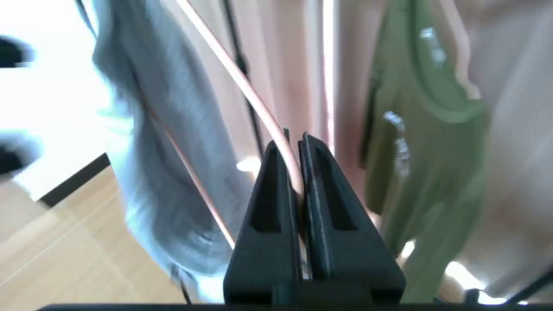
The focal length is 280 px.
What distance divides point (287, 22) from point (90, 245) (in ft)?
4.65

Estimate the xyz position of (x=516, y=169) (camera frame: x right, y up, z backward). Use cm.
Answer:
(53.9, -3.4, -61.9)

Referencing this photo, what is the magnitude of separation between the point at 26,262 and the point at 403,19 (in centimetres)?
186.9

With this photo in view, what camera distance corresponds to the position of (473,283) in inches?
36.05

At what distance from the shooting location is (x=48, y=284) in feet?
4.21

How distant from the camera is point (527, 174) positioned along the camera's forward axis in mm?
609

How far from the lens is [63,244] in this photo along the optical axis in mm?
1408

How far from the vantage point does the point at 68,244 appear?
4.615 feet

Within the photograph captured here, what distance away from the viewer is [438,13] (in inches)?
13.97

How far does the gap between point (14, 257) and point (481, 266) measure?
2055 millimetres

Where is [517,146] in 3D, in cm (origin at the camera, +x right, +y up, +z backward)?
(50.7, 1.7, -58.1)

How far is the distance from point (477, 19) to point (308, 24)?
12.48 inches

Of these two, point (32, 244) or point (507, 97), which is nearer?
point (507, 97)

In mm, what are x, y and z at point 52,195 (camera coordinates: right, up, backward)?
(-1291, -239, -1623)

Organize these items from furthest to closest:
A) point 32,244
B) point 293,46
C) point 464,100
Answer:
1. point 32,244
2. point 293,46
3. point 464,100

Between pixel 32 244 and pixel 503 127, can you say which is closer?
pixel 503 127

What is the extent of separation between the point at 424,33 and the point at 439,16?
1.21 inches

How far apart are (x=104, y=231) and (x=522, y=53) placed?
5.537 feet

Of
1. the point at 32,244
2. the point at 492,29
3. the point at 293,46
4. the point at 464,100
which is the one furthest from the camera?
the point at 32,244

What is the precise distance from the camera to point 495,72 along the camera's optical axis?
50.8 centimetres

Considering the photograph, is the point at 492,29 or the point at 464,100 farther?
the point at 492,29

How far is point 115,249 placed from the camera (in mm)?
1338

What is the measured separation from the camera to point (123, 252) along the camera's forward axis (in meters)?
1.32
